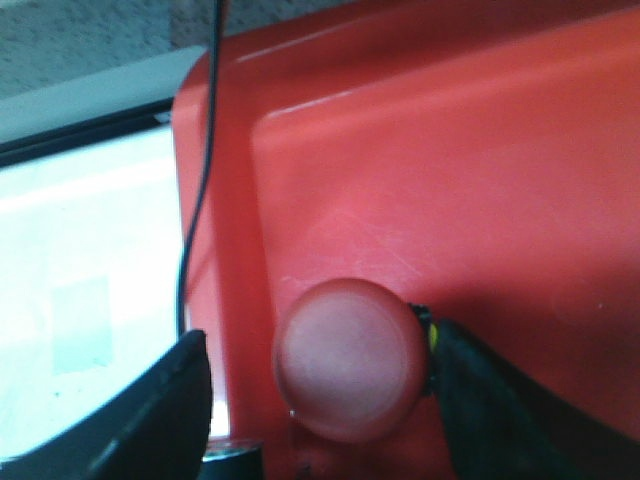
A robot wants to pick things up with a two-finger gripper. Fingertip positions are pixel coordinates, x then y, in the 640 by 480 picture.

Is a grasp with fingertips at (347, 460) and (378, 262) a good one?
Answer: Yes

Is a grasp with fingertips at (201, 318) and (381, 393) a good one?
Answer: No

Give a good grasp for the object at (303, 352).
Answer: [[360, 255], [364, 472]]

